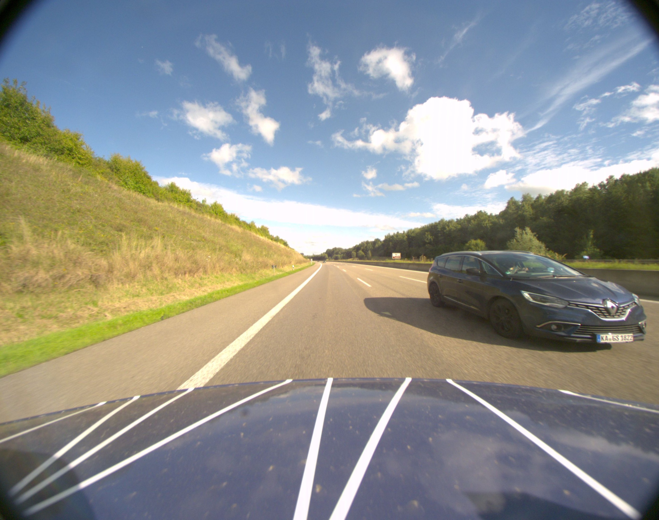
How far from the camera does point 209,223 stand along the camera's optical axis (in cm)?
3133

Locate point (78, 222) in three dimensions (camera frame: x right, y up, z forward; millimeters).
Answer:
(-13101, 2079, 12006)

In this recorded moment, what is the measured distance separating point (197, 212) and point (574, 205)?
8079 cm

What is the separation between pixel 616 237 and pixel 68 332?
7635 cm

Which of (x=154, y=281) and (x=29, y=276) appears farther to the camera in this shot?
(x=154, y=281)

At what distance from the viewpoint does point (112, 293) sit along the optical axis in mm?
8922

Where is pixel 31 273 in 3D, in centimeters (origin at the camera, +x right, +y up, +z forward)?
(-903, -33, 698)

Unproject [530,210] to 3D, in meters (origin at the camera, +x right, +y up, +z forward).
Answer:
(52.61, 13.63, 60.80)

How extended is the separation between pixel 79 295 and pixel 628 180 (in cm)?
8948

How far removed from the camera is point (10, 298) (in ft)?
20.1

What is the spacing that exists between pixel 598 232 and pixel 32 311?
75.9 metres

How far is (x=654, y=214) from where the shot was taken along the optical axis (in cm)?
4034

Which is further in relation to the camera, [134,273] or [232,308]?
[134,273]

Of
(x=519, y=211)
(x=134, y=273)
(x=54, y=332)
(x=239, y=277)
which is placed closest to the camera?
(x=54, y=332)

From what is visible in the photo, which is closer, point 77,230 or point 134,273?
point 134,273

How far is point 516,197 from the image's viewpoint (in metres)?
68.2

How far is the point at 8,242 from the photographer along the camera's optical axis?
7002mm

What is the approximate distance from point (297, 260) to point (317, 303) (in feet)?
178

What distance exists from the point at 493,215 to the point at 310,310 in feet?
307

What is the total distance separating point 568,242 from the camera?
51.9 m

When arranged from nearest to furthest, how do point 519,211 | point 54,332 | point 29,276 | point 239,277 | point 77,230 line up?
point 54,332 → point 29,276 → point 77,230 → point 239,277 → point 519,211

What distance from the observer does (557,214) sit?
58348mm

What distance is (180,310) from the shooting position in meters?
7.87
